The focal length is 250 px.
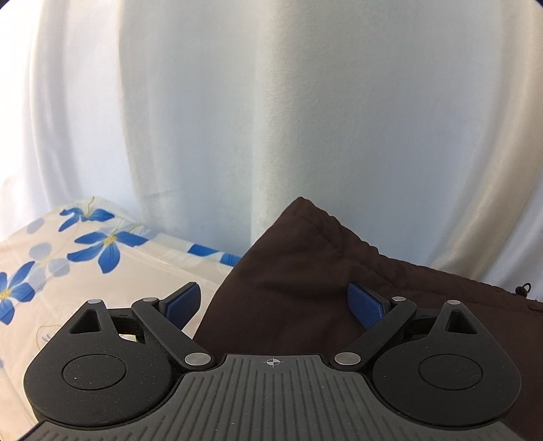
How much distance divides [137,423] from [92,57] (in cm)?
34.3

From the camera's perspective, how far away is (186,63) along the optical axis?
18.7 centimetres

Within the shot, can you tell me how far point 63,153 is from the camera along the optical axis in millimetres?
286

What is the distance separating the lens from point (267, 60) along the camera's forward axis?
0.527ft

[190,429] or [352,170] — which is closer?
[190,429]

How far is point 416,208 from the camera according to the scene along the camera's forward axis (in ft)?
0.617

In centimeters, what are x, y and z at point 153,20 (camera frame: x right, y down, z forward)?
(-11.3, -19.5, 16.6)

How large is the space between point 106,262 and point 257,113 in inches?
8.23

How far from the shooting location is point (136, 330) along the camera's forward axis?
0.260 feet

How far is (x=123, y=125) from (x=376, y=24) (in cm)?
27.1

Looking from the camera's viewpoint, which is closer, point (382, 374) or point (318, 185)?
point (382, 374)

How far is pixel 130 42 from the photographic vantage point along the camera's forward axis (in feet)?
0.599

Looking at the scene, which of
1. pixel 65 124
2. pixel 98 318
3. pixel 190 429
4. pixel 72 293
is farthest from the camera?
pixel 65 124

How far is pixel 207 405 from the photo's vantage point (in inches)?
1.77

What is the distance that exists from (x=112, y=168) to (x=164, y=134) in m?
0.109

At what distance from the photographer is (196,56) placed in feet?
0.595

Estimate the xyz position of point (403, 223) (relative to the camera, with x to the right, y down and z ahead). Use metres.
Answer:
(0.113, -0.001, 0.198)

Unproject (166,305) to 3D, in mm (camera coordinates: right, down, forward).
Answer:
(-42, 33, 93)

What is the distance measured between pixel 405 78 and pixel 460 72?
0.158ft

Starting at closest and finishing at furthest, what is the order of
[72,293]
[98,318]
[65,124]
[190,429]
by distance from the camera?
[190,429], [98,318], [72,293], [65,124]

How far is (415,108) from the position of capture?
151 mm

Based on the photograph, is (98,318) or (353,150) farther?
(353,150)

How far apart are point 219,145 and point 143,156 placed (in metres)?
0.103
